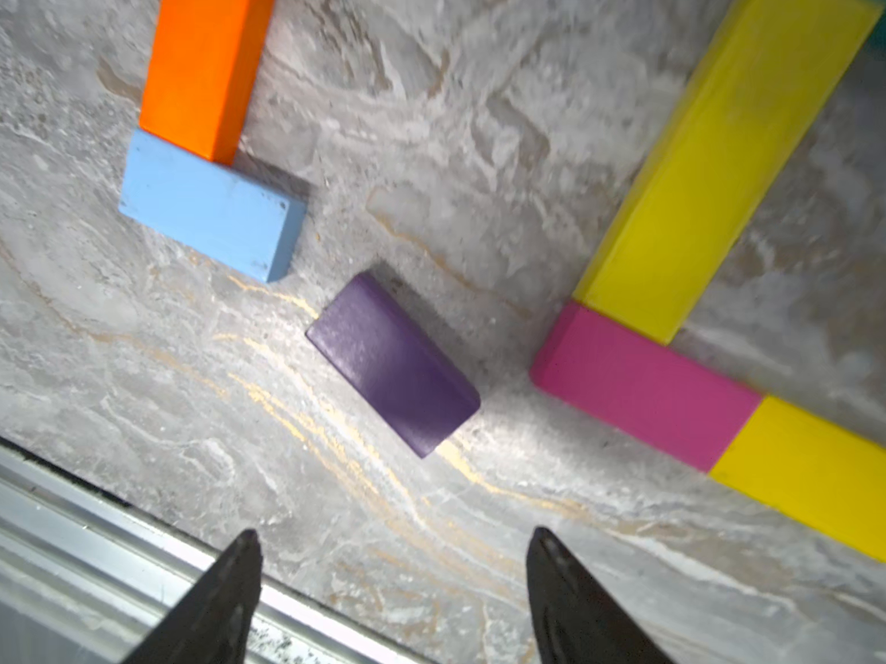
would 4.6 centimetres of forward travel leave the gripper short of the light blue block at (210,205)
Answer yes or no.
Yes.
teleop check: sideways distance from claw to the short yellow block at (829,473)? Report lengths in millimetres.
Approximately 131 millimetres to the right.
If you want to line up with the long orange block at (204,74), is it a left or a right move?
It's left for the long orange block at (204,74).
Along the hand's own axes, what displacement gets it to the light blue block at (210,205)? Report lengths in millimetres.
Using the gripper's own axes, the move from the fingertips to the light blue block at (210,205) is 66 millimetres to the left, 65 millimetres up and 73 millimetres forward.
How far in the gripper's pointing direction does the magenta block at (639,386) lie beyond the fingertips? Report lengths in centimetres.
3.9 centimetres forward.
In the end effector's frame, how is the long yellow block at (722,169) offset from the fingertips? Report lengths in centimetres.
It's 8.8 centimetres to the right, 7.8 centimetres up and 5.2 centimetres forward in the gripper's frame.
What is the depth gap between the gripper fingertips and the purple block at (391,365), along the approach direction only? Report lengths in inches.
Around 2.1 inches to go.
